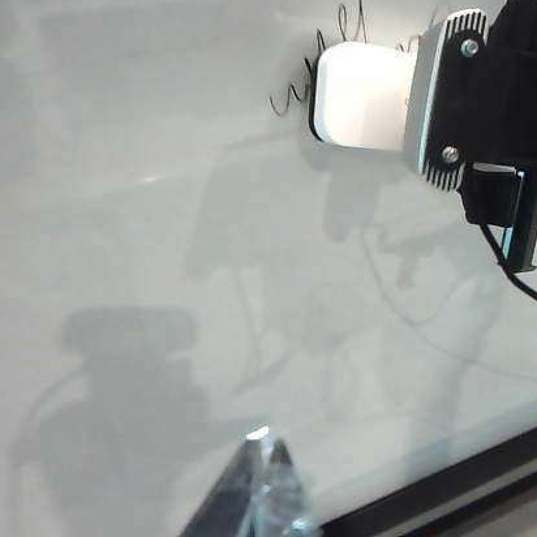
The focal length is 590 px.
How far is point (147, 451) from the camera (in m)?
0.457
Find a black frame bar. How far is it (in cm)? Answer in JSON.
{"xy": [520, 458], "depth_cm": 69.6}
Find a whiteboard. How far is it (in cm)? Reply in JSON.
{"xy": [91, 172], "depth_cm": 34.1}
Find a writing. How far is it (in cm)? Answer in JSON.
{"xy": [319, 39], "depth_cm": 36.1}
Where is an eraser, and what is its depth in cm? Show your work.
Pixel: (362, 95)
Endpoints: (355, 147), (368, 43)
Span in the image = √((368 - 355)² + (147 - 43)²) = 105 px
Real span ≈ 6.6 cm
Depth = focal length × real span / span in the image = 590 × 6.6 / 105 = 37.1 cm
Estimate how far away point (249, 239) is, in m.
0.408
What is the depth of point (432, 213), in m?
0.472
